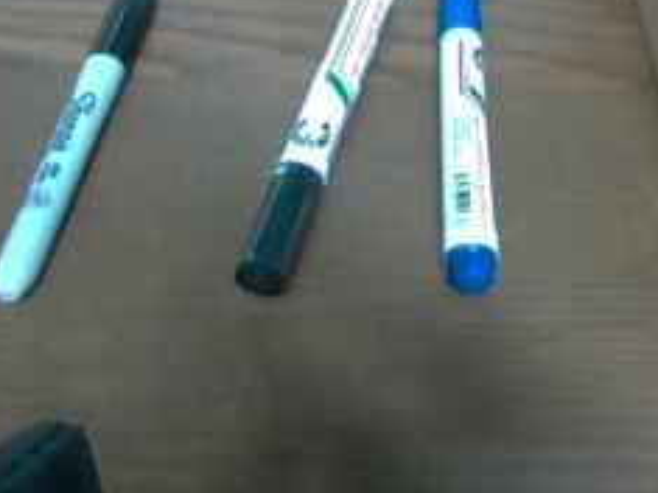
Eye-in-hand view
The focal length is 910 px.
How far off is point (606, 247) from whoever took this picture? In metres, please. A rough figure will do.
0.27 m
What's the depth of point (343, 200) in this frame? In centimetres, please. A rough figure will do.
29 cm
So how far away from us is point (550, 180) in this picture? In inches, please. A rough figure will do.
11 in
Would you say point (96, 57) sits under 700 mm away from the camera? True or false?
True
